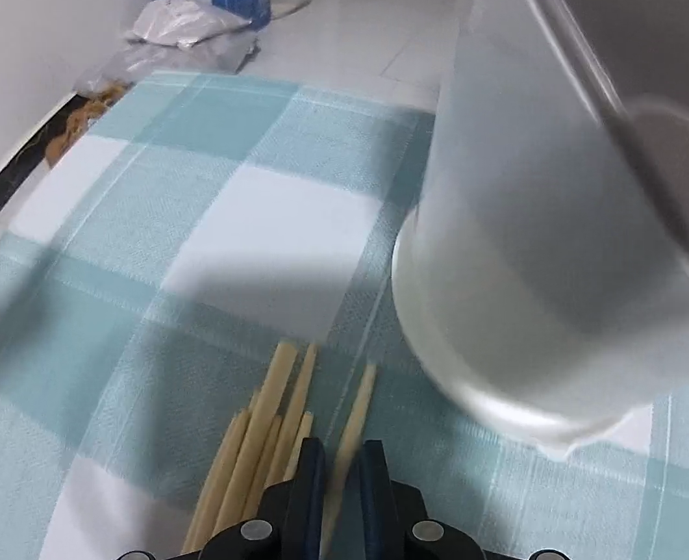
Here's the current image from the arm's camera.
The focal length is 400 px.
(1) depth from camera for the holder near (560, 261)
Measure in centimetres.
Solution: 6.0
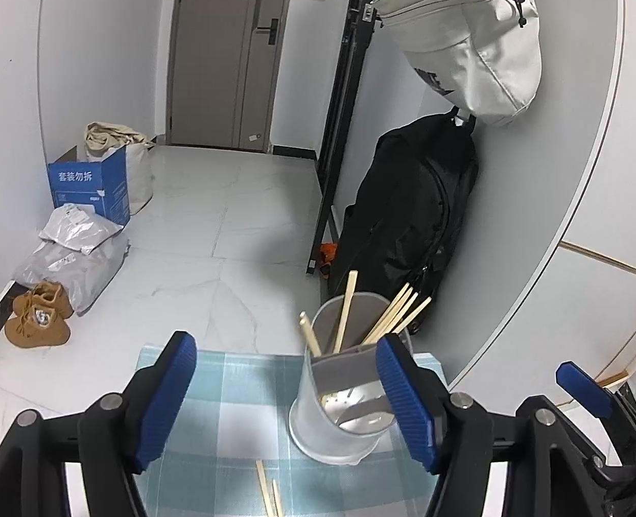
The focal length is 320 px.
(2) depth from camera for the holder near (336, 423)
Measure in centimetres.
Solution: 25.6
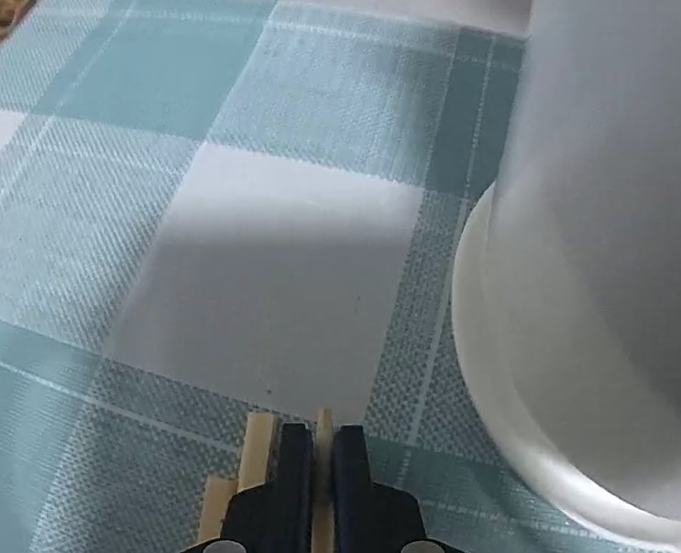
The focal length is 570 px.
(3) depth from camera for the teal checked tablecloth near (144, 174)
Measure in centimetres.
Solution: 16.0
